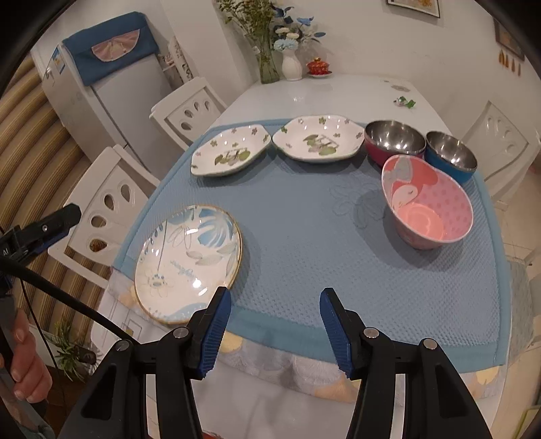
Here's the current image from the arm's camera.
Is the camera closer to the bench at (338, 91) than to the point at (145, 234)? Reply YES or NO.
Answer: NO
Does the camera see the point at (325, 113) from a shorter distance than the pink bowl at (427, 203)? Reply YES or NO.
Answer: NO
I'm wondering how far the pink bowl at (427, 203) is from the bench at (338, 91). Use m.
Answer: ~0.585 meters
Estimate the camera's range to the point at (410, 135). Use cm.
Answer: ~29.3 centimeters
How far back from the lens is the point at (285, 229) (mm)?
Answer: ~312 millimeters
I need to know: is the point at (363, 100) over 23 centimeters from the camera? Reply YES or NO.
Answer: YES
